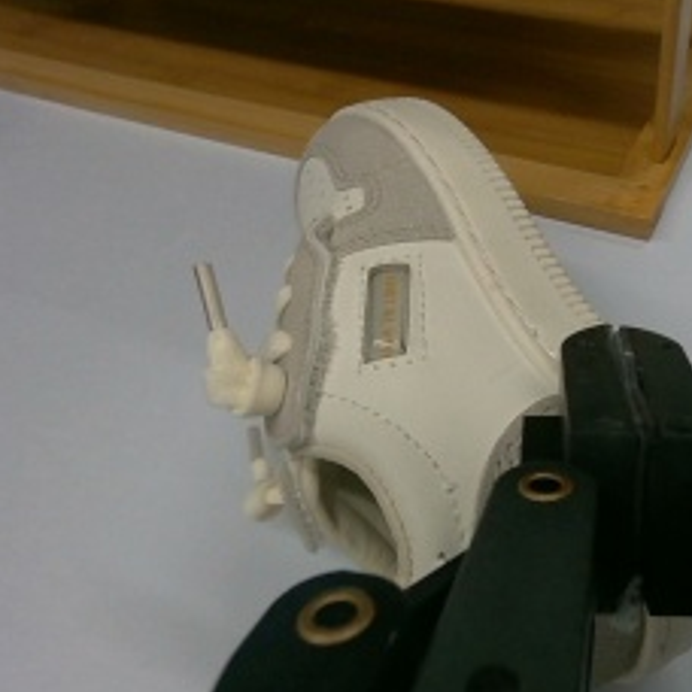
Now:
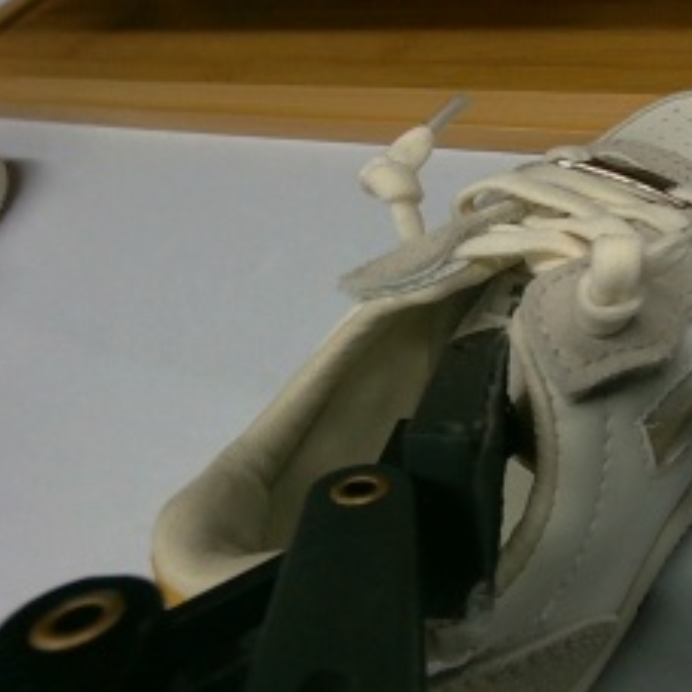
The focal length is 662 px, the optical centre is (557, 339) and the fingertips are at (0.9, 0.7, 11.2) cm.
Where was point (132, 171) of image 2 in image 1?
[71, 144]
